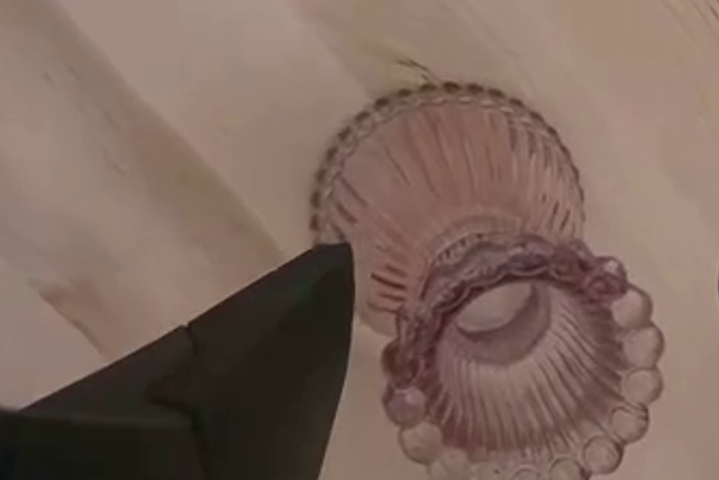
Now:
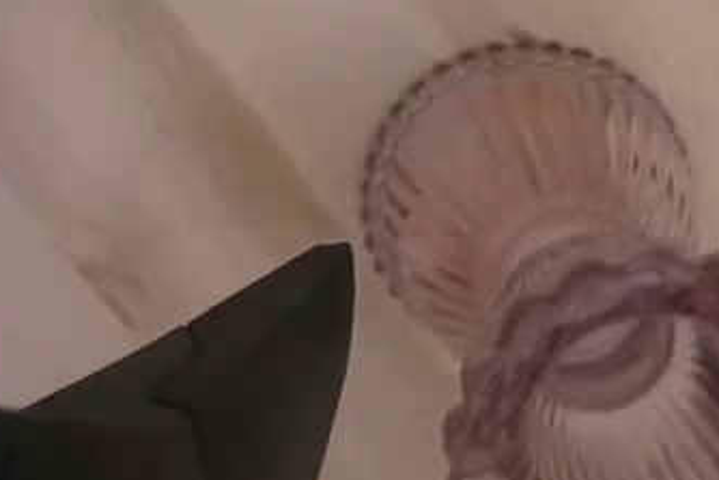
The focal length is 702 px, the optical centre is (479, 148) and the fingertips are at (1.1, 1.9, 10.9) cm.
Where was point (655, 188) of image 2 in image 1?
[551, 194]
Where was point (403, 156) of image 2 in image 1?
[340, 191]
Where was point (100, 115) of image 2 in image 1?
[57, 163]
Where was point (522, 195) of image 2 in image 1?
[442, 214]
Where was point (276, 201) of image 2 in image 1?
[231, 237]
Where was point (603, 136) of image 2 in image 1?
[502, 157]
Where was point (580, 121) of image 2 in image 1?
[482, 147]
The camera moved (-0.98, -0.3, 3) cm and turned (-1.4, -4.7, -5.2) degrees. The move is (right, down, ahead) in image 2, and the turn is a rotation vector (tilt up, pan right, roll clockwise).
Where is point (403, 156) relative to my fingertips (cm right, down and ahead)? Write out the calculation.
Same point in image 1: (340, 191)
Lens distortion: small
With the camera's turn undone = (340, 191) rotated by (1.4, 4.7, 5.2) degrees = (397, 163)
Disparity in y = 163 - 156 = 7 px, too small to triangulate
Estimated depth ~ 14.2 cm
Right of the camera = (x - centre x) * depth / focal length = (403 - 479) * 14.2 / 702 = -1.5 cm
Down from the camera = (y - centre y) * depth / focal length = (156 - 148) * 14.2 / 702 = 0.2 cm
From the fingertips = (right, down, depth) - fingertips = (-1.5, 0.2, 14.2) - (1.1, 1.9, 10.9) = (-2.6, -1.7, 3.3) cm
Would the fingertips close on that exact spot? no
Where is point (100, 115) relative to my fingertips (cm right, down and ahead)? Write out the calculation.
Same point in image 1: (57, 163)
Lens distortion: small, but there's too little parallax to triangulate reliably
Estimated depth ~ 14.1 cm
Right of the camera = (x - centre x) * depth / focal length = (100 - 479) * 14.1 / 702 = -7.6 cm
Down from the camera = (y - centre y) * depth / focal length = (115 - 148) * 14.1 / 702 = -0.7 cm
From the fingertips = (right, down, depth) - fingertips = (-7.6, -0.7, 14.1) - (1.1, 1.9, 10.9) = (-8.7, -2.6, 3.2) cm
Would the fingertips close on that exact spot? no
